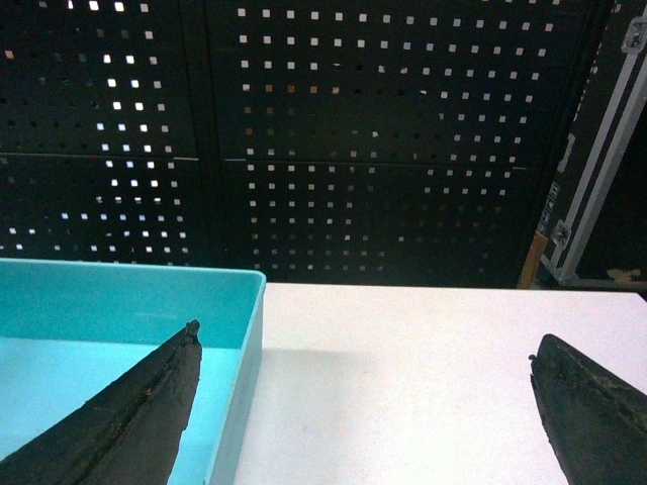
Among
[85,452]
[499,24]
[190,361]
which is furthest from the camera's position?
[499,24]

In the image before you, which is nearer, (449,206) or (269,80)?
(269,80)

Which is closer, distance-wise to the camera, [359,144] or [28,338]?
[28,338]

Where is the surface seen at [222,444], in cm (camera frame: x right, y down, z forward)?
(-6.8, 12.2, 25.2)

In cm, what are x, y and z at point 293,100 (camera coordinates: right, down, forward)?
(-6.3, -25.6, 68.5)

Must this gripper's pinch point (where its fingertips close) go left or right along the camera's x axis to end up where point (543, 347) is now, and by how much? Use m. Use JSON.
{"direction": "right", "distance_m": 0.042}

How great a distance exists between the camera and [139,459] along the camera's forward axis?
74mm

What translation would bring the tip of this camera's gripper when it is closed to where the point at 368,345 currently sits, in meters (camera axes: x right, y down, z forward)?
(0.035, 0.086, 0.363)

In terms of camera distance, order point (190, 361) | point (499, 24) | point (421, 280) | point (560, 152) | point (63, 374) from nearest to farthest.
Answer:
point (190, 361), point (63, 374), point (499, 24), point (560, 152), point (421, 280)

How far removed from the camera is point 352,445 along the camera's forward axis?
359 mm

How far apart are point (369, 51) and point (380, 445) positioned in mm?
574

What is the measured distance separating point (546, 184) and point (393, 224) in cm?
30.6

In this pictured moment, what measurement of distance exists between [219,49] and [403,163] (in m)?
0.369

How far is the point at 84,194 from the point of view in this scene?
0.766 metres

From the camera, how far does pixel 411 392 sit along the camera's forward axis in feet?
1.342

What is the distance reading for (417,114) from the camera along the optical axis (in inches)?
27.83

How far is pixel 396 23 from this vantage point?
0.629 meters

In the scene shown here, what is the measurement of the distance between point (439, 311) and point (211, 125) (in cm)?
49.2

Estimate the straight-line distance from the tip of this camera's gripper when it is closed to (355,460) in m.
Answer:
0.292

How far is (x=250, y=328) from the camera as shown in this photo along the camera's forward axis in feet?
1.094

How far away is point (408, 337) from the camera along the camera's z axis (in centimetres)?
47.6

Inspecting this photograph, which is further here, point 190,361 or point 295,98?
point 295,98

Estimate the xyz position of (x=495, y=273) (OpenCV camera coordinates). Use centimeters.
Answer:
(36.3, 4.9, 88.5)

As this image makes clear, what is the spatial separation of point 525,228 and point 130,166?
784 millimetres

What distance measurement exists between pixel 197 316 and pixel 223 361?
0.056m

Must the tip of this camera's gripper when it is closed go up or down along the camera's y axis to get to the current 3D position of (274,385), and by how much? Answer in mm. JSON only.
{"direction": "down", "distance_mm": 114}

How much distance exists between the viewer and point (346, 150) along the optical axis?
73.6 centimetres
